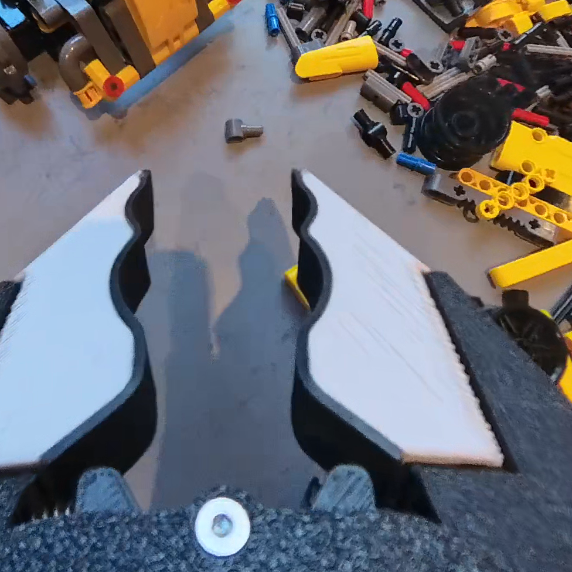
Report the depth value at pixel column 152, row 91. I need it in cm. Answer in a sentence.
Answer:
Seen from the camera, pixel column 152, row 91 lies at a depth of 19.3 cm.
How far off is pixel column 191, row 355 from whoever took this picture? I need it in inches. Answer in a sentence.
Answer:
The estimated depth of pixel column 191, row 355 from the camera is 7.2 in.
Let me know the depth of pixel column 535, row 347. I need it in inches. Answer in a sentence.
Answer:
In this image, the depth of pixel column 535, row 347 is roughly 7.4 in.
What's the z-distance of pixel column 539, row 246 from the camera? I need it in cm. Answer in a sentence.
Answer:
The estimated depth of pixel column 539, row 246 from the camera is 21.3 cm.
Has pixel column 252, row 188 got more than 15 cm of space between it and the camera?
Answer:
yes
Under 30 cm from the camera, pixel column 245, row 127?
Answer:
yes
